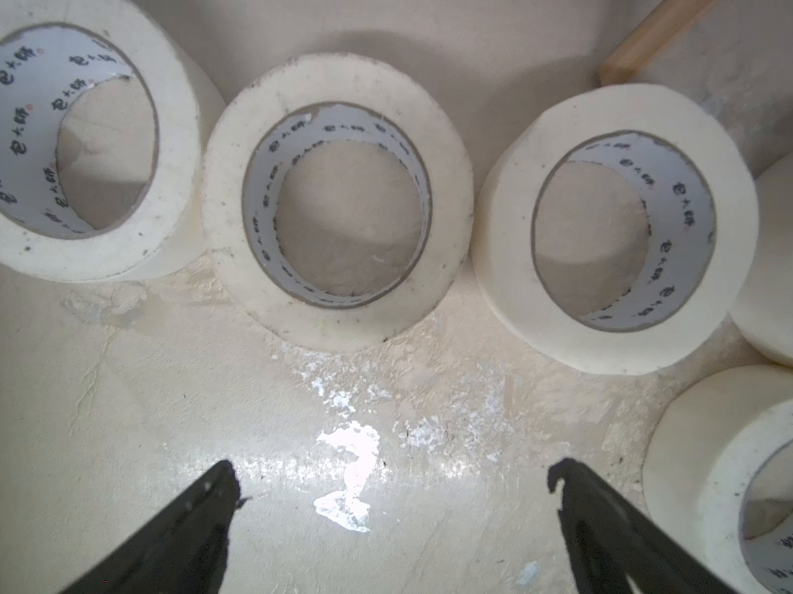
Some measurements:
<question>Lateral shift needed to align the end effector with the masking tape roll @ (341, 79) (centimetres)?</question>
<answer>Left 2.5 cm.</answer>
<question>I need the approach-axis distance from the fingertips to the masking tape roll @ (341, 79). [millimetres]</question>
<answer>Roughly 97 mm.</answer>
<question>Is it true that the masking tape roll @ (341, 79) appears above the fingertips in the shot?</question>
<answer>Yes.</answer>
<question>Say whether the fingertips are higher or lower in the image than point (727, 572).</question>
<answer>Higher.</answer>
